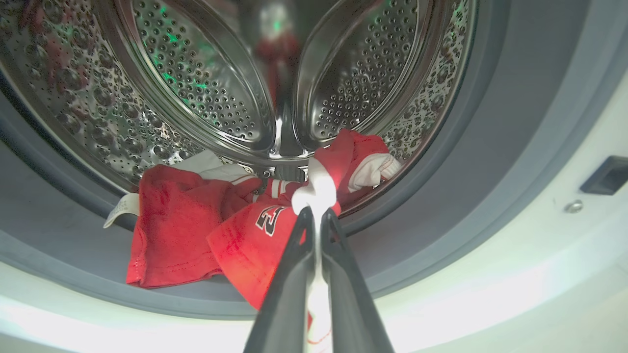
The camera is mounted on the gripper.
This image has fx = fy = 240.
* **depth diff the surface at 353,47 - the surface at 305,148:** -10.8 centimeters
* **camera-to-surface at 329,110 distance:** 44.2 centimeters
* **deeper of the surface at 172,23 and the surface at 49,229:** the surface at 172,23
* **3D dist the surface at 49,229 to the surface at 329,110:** 39.5 centimeters
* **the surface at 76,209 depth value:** 16.0 centimeters
